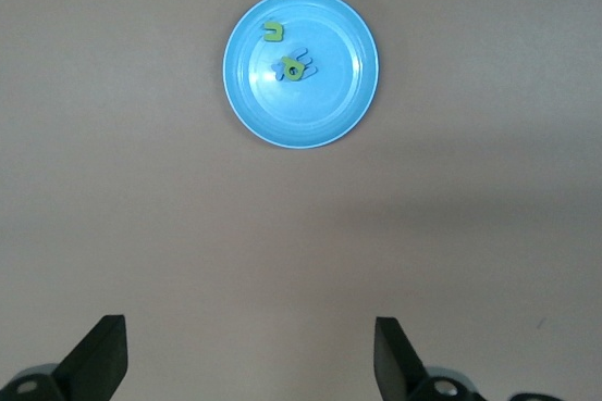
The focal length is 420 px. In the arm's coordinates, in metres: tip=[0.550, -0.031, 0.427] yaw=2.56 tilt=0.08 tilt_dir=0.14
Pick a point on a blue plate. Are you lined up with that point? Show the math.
Blue plate: at (301, 67)
Going straight down, the gripper lands at: (287, 183)
Error right in the image ~ 0.020 m
Error up in the image ~ 0.155 m
Image right, in the arm's axes = (cos(yaw), sin(yaw)) = (cos(2.56), sin(2.56)) = (-0.836, 0.549)
Image up, in the arm's axes = (-sin(yaw), cos(yaw)) = (-0.549, -0.836)
Move = error right * image right + error up * image up = 0.020 * (-0.836, 0.549) + 0.155 * (-0.549, -0.836) = (-0.102, -0.119) m
Goal = tip + move = (0.550, -0.031) + (-0.102, -0.119) = (0.448, -0.150) m
Distance to move = sqrt((-0.102)**2 + (-0.119)**2) = 0.157 m
Lined up (within 0.02 m)? 0.157 >= 0.02, so no
